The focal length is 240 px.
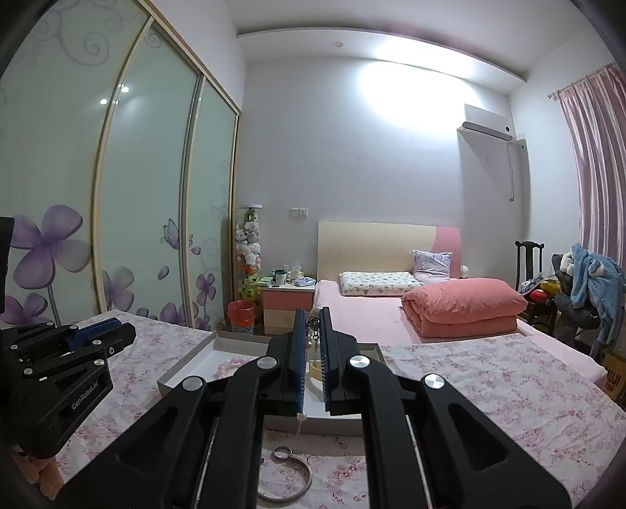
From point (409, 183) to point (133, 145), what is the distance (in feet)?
7.726

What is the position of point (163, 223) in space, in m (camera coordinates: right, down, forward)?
(-0.946, -0.195, 1.314)

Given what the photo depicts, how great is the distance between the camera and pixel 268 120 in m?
2.279

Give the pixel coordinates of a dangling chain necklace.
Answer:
(313,333)

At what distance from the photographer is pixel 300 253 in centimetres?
237.6

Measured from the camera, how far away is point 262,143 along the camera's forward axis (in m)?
2.307

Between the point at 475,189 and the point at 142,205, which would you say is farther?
the point at 475,189

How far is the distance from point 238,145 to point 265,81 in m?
0.868

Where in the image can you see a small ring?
(282, 454)

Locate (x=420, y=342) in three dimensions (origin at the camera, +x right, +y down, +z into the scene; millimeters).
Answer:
(550, 445, 1087)

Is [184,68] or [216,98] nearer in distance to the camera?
[184,68]

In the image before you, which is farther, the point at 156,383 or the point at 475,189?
the point at 475,189

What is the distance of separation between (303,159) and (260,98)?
0.936m

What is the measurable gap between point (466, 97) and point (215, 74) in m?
2.848

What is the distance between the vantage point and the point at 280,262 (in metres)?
2.395

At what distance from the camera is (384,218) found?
229.5 centimetres

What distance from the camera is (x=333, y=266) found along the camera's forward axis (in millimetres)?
2288

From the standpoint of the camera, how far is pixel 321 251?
2.294m

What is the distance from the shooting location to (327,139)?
2.264 meters
